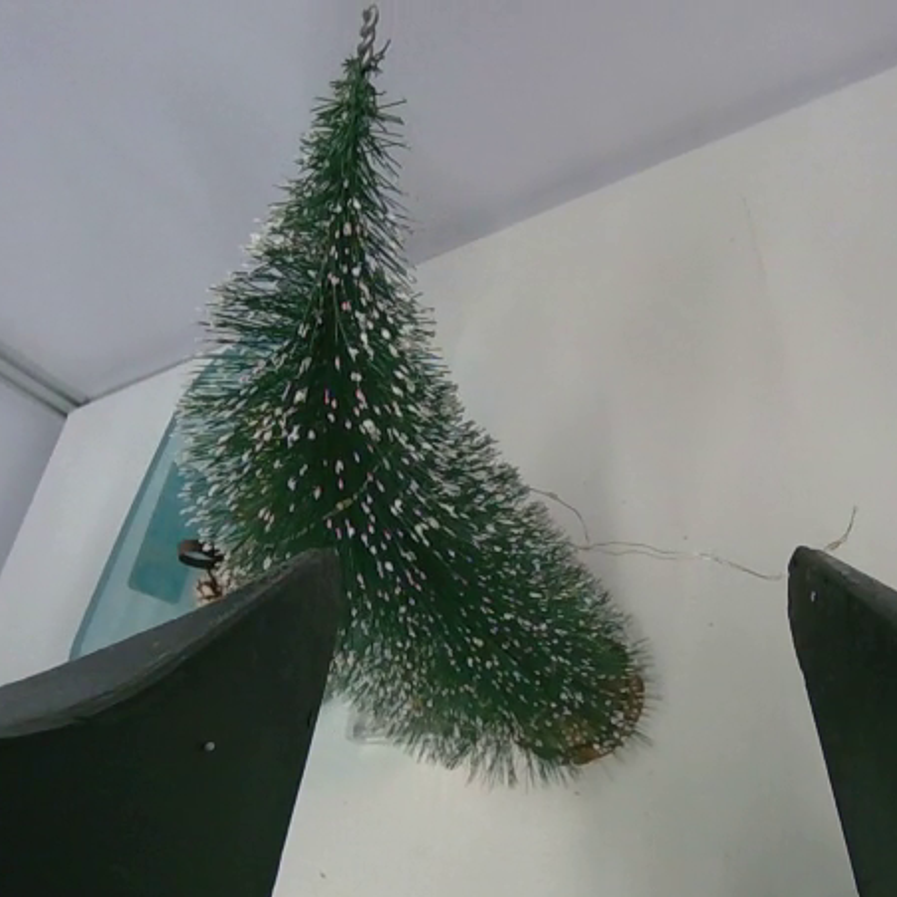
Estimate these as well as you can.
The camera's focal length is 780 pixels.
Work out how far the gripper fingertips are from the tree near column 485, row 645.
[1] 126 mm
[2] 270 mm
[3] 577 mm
1

